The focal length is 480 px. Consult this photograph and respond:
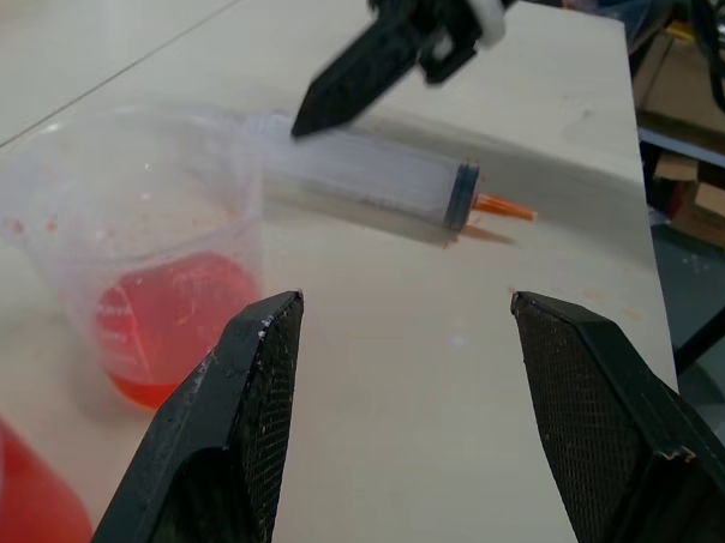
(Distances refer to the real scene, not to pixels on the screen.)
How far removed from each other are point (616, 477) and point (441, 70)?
20.4 centimetres

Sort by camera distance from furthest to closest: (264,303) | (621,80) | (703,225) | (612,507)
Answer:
(703,225) > (621,80) > (264,303) > (612,507)

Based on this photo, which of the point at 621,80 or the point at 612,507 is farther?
the point at 621,80

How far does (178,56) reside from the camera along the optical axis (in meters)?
0.386

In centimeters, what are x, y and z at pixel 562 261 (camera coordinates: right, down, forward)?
(10.8, -0.5, 25.6)

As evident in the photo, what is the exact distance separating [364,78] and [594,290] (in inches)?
6.20

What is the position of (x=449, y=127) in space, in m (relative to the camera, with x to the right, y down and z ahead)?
(0.063, -0.104, 0.341)

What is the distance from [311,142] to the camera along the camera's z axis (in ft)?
0.871

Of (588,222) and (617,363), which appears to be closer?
(617,363)

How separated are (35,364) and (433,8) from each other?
21.8 cm

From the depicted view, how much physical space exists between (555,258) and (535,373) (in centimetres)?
18.2

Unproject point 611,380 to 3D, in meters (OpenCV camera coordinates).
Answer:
(0.035, 0.015, 0.066)

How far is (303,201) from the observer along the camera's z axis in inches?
10.53

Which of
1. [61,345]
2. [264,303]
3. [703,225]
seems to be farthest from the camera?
[703,225]

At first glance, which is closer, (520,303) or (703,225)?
(520,303)

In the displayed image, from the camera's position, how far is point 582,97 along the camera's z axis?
0.409 metres

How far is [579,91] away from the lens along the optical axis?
16.45 inches

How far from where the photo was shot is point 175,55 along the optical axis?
38.7 centimetres

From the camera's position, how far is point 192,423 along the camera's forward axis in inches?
2.38

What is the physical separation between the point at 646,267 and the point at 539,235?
61 mm

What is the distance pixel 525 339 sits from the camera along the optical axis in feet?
0.319

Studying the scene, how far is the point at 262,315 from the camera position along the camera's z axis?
0.262 ft
